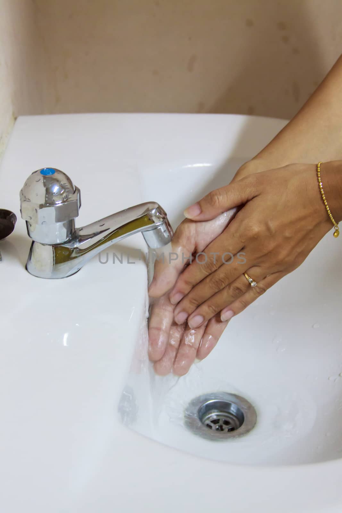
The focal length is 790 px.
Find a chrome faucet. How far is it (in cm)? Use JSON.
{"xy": [71, 240], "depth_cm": 60.7}
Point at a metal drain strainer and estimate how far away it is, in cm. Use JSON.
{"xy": [220, 416], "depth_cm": 72.1}
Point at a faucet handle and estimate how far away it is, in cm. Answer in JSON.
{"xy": [49, 205], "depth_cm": 57.6}
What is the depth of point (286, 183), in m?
0.722
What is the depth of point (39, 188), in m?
0.573
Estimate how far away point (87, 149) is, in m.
0.780
